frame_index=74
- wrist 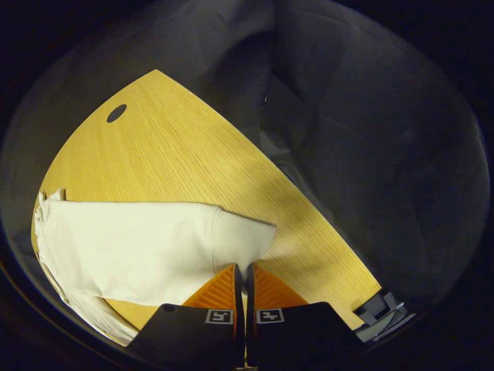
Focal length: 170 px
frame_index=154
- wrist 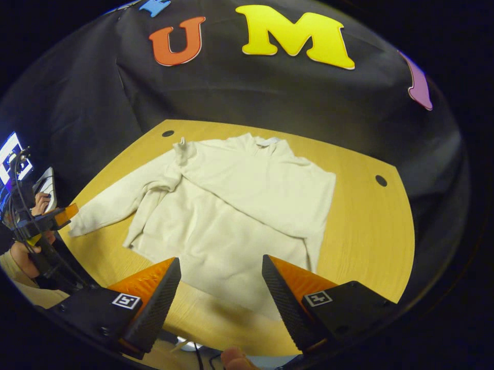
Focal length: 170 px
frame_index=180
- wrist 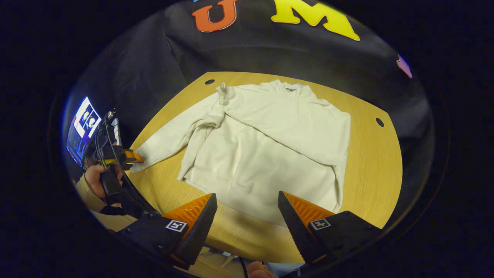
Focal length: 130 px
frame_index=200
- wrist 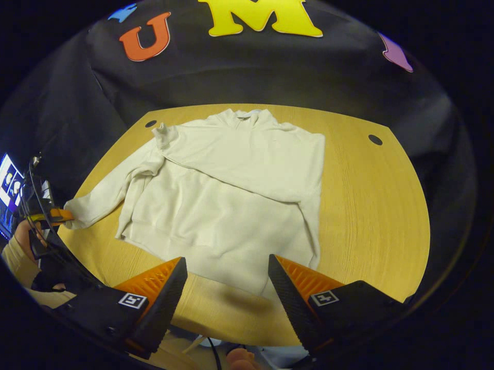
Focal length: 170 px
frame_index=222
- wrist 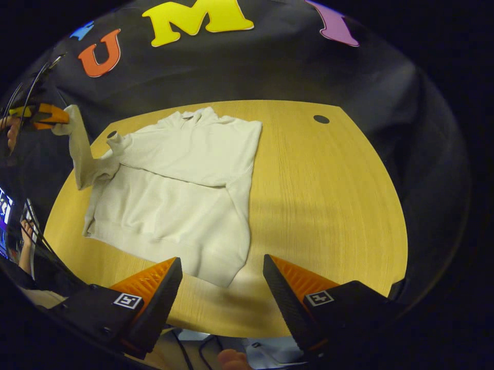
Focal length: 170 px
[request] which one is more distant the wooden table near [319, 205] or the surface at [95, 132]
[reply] the surface at [95, 132]
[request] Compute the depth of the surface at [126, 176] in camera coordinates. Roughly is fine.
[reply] 348 millimetres
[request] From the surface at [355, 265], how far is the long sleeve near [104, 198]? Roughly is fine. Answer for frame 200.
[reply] 605 millimetres
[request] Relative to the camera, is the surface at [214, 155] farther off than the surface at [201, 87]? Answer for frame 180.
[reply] no
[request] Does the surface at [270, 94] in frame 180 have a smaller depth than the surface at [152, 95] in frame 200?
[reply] yes
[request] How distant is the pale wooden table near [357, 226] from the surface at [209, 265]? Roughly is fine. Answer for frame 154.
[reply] 352 millimetres
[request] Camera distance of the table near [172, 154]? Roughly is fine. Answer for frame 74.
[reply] 169 millimetres
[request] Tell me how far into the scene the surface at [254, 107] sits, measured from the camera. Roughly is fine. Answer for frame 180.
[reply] 387 millimetres
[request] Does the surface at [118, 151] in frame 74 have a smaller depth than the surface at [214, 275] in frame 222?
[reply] yes
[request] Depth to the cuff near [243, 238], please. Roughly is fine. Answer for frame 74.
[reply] 137 millimetres
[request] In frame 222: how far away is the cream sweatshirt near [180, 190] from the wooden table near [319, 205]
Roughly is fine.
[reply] 275 millimetres
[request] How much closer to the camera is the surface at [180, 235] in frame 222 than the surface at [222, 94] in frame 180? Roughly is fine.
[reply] 137 millimetres
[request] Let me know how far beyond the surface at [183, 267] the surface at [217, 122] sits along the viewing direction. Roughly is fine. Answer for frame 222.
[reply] 252 millimetres
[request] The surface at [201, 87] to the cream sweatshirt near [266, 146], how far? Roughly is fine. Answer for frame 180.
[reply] 492 millimetres
